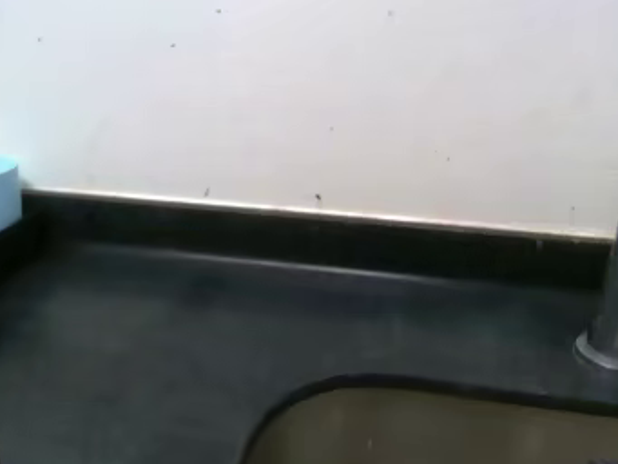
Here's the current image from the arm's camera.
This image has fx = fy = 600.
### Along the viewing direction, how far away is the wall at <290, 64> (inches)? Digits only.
19.1

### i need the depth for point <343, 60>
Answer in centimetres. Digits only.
47.7

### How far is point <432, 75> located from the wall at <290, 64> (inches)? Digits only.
4.4

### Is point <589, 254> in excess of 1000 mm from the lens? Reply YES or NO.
NO.

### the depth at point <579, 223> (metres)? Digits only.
0.490

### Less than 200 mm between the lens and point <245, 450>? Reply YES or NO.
NO.

